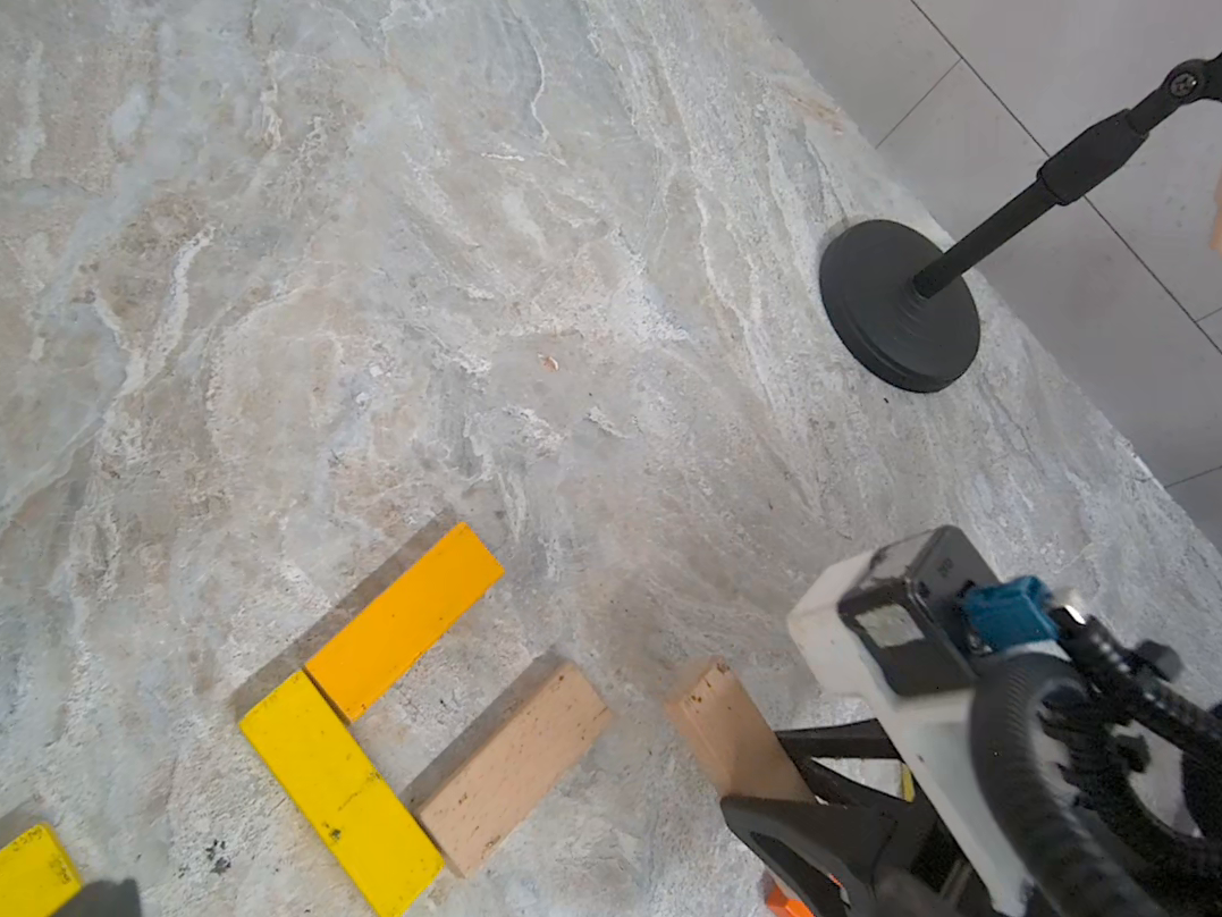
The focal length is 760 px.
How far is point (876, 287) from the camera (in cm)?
47.4
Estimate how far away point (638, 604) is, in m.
0.365
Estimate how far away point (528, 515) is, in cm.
36.2
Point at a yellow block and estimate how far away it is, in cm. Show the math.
Pixel: (342, 794)
Endpoints: (269, 695), (418, 897)
Size in pixels = √((418 - 269)² + (897 - 695)²) = 251 px
Real size ≈ 8.9 cm
Depth = focal length · real size / size in pixels = 760 · 8.9 / 251 = 26.9 cm
